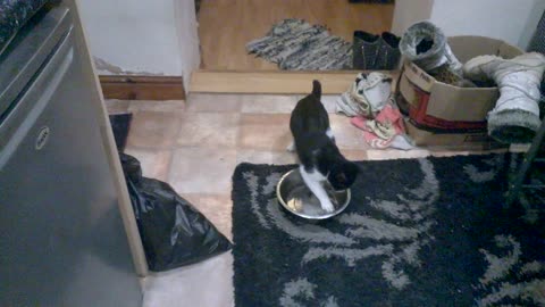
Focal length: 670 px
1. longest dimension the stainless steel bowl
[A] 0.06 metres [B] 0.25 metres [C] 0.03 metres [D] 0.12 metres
[B]
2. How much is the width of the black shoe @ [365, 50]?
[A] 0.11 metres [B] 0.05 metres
[A]
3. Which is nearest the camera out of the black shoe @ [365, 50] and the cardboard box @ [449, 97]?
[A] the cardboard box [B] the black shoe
[A]
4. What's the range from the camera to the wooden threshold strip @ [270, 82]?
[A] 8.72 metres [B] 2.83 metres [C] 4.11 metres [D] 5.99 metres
[B]
